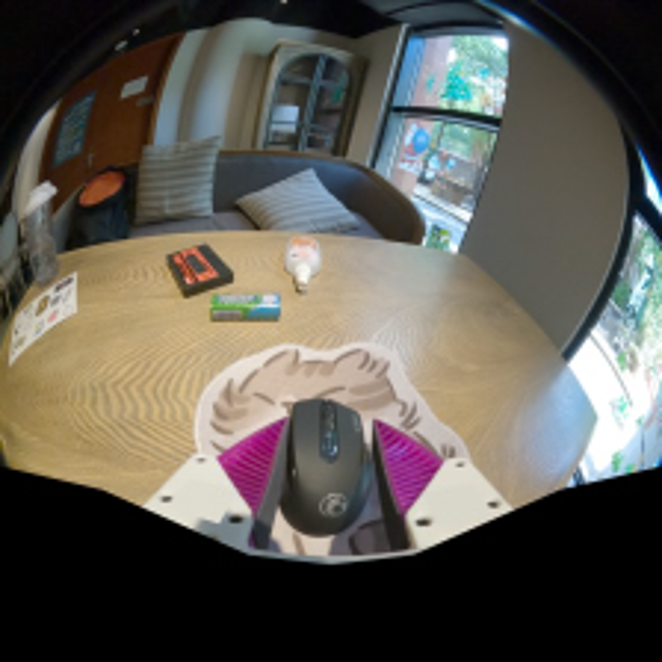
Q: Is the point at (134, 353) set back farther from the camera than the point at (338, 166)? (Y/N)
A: N
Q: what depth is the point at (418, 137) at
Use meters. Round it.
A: 1.38
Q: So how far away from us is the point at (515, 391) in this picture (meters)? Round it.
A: 0.31
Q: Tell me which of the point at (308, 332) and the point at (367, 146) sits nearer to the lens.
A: point at (308, 332)
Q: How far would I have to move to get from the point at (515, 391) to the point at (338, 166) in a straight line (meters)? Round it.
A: 1.39
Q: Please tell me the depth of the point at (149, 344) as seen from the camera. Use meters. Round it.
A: 0.24
